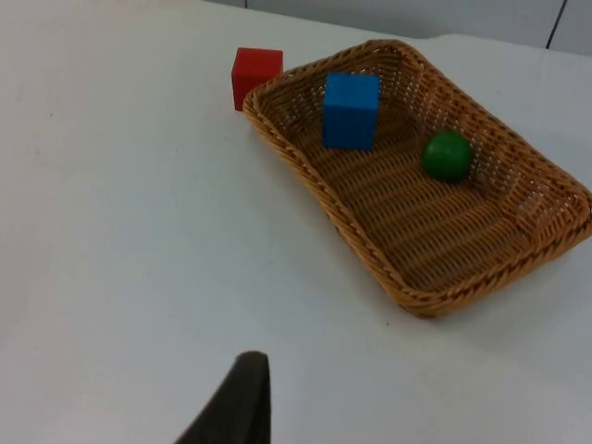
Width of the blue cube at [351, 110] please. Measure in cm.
Best guess: 5 centimetres.
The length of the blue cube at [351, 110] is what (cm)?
around 7 centimetres
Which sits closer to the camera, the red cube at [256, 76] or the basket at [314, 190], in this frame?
Pretty sure it's the basket.
